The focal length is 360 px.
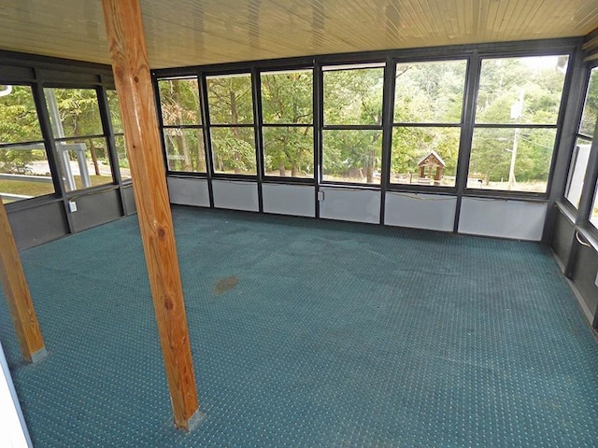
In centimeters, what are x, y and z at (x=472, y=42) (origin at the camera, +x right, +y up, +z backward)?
(195, 205, -410)

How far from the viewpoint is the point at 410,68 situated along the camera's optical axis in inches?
182

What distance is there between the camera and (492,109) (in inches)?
171

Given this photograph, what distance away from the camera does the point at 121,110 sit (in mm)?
1510

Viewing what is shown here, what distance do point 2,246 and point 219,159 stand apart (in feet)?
13.5

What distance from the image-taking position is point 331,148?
5316mm

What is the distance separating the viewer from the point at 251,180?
5.94m

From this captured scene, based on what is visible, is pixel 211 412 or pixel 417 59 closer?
pixel 211 412

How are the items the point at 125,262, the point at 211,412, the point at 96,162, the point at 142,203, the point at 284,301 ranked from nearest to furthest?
the point at 142,203, the point at 211,412, the point at 284,301, the point at 125,262, the point at 96,162

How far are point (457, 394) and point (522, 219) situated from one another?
309 centimetres

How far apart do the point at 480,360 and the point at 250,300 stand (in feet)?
6.08

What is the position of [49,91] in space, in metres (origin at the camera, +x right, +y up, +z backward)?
(-3.31, 1.75, -4.81)

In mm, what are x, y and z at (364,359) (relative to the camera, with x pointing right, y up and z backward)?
(446, -920, -2459)

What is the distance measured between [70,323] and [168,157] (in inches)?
165

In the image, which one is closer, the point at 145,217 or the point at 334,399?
the point at 145,217

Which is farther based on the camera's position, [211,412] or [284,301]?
[284,301]

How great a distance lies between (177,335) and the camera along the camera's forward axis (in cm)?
186

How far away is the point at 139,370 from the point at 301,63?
14.0 feet

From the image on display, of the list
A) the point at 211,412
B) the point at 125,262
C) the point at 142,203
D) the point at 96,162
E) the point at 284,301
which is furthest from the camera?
the point at 96,162

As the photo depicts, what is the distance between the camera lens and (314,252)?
432 centimetres

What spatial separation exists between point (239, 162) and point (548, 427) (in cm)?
515

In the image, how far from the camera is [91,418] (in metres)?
2.04

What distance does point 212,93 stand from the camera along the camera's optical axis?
19.2ft
